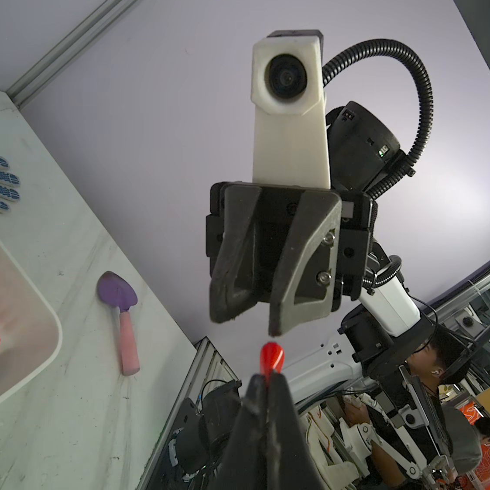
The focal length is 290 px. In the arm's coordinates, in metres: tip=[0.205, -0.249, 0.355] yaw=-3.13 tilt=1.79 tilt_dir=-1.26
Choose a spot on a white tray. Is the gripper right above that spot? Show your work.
White tray: at (35, 349)
Going straight down, the gripper lands at: (272, 391)
Gap right in the image ≈ -0.079 m
Gap up in the image ≈ 0.247 m
Image right, in the arm's axes = (cos(yaw), sin(yaw)) = (cos(-3.13), sin(-3.13)) = (-1.000, -0.012)
Image up, in the arm's axes = (-sin(yaw), cos(yaw)) = (0.012, -1.000)
Move = gap right × image right + gap up × image up = -0.079 × (-1.000, -0.012) + 0.247 × (0.012, -1.000) = (0.082, -0.246) m
Target = tip + move = (0.205, -0.249) + (0.082, -0.246) = (0.287, -0.495) m
Distance to move = √(0.082² + (-0.246)²) = 0.259 m
Lined up (within 0.02 m)? 0.259 ≥ 0.02, so no
